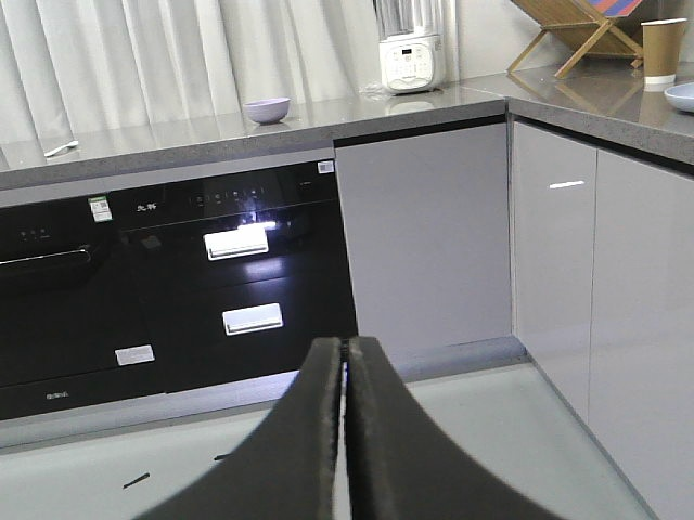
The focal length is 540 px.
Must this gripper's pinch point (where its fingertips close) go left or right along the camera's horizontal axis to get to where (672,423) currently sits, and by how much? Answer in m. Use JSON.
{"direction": "right", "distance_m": 0.554}

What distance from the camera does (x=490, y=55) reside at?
6.415ft

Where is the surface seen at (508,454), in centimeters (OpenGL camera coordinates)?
(39.8, -52.2, -135.6)

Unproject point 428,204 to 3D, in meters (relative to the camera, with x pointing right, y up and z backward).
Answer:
(0.221, 0.110, -1.471)

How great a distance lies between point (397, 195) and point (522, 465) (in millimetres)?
736

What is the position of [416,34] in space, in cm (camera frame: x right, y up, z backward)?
(21.5, 65.2, -168.2)

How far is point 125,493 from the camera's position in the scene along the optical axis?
4.629 ft

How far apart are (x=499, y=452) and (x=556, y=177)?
0.694m

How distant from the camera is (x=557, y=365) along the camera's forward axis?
139.5cm

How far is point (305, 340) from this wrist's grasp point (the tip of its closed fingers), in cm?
150.8

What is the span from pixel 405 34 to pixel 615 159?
3.367 feet

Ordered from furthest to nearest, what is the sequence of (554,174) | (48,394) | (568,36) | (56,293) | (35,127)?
(35,127), (568,36), (48,394), (56,293), (554,174)

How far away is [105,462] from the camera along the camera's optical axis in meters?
1.539

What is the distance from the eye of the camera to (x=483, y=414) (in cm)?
150.8

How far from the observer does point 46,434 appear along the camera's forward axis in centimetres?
163.3

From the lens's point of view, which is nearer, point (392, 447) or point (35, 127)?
point (392, 447)

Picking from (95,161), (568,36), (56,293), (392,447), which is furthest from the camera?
(568,36)

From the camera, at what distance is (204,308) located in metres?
1.529

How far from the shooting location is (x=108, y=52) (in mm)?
1835

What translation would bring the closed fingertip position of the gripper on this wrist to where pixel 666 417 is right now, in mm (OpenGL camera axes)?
(552, -270, -828)

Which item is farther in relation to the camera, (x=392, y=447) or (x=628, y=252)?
(x=628, y=252)

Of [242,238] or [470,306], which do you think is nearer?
[242,238]

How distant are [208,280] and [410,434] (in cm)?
147.3

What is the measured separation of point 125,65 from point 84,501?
4.467 feet

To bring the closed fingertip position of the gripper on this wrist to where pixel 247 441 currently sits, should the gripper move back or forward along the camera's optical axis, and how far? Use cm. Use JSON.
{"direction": "back", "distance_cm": 4.5}

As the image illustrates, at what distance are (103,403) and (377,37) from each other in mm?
1487

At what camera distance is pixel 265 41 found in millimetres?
1872
